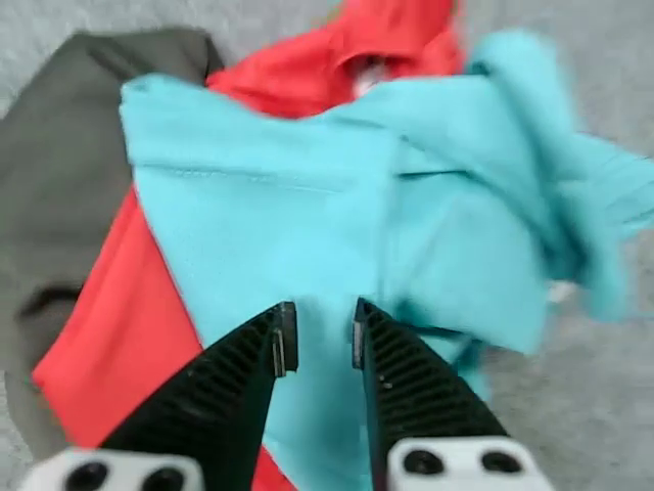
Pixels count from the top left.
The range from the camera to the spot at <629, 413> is two hundred ten millimetres.
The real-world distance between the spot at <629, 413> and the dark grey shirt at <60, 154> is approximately two hundred seventy-three millimetres.
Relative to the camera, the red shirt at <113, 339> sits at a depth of one hundred eighty-four millimetres.
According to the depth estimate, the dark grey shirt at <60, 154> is one hundred ninety-three millimetres from the camera.
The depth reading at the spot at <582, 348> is two hundred six millimetres.
